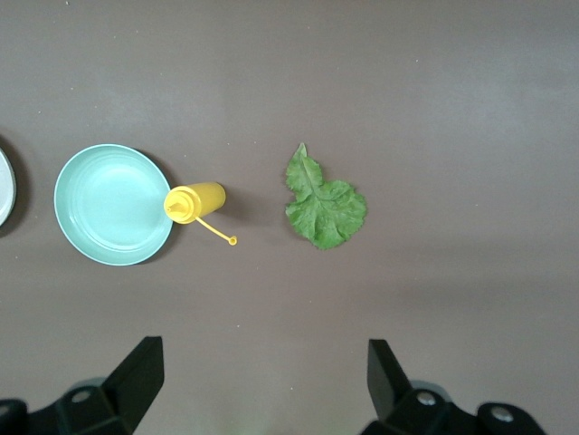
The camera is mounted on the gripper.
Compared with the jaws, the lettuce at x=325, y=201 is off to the right.
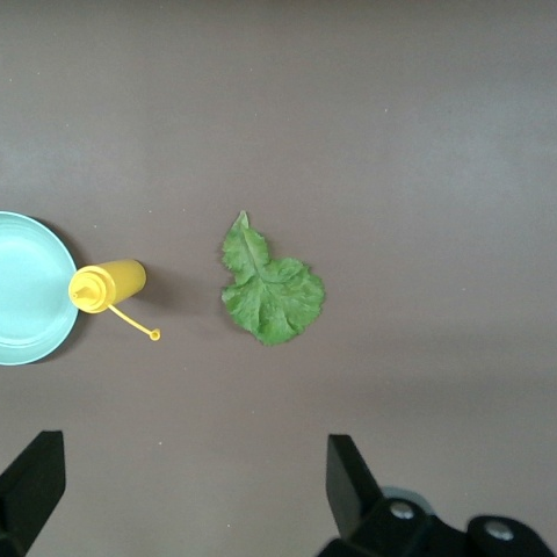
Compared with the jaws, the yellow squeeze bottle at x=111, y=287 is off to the left.
